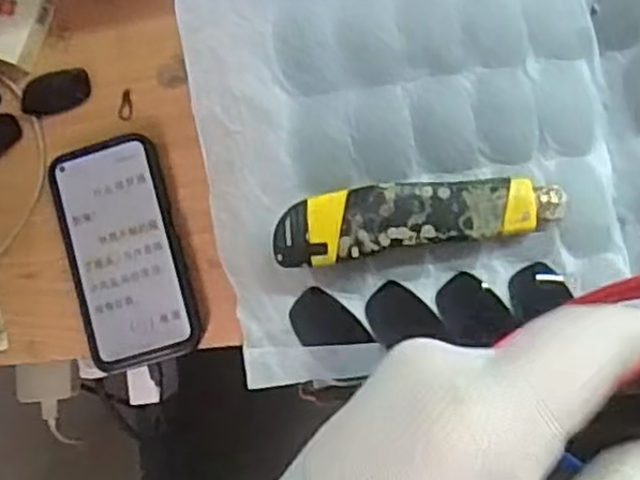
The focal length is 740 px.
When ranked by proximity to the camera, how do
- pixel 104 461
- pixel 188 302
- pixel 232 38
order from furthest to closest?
1. pixel 104 461
2. pixel 188 302
3. pixel 232 38

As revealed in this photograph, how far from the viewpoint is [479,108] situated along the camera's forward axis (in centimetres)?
41.9

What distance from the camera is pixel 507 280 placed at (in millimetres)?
410

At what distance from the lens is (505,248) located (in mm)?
410

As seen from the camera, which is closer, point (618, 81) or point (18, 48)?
point (618, 81)

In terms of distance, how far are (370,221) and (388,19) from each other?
0.120 m

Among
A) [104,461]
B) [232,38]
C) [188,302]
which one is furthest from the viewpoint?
[104,461]

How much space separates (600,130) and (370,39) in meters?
0.144

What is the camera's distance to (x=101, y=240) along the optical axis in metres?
0.549

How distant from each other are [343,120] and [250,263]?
0.097 m

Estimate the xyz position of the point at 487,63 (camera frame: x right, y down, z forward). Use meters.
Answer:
(0.096, -0.101, 0.421)

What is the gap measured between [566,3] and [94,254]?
1.186ft

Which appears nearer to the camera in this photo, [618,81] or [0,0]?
[618,81]

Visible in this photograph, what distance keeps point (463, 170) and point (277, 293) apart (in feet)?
0.418

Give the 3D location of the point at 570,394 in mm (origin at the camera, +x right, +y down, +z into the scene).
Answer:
(58, 36, 170)

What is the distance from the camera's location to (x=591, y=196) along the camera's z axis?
414 millimetres

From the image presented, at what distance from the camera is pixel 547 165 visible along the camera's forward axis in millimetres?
416

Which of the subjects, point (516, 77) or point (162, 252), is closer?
point (516, 77)

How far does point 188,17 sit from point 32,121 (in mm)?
234

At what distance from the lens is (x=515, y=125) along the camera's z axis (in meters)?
0.418

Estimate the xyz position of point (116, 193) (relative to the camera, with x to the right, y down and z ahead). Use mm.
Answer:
(-148, -34, 550)

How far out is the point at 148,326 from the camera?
1.767ft

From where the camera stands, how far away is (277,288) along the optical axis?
42.6 cm
